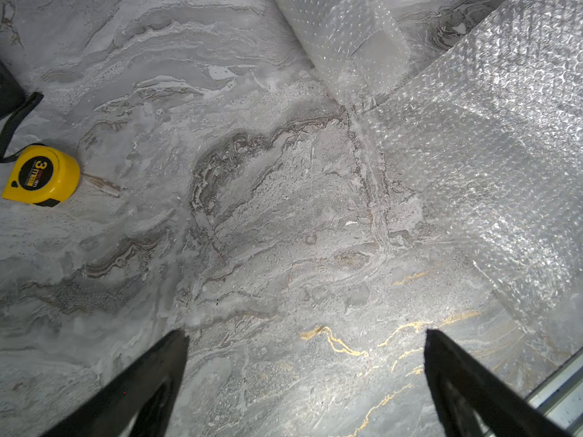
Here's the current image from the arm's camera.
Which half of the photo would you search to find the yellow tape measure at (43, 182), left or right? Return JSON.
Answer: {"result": "left"}
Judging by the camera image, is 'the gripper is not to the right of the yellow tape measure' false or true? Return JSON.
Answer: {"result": "false"}
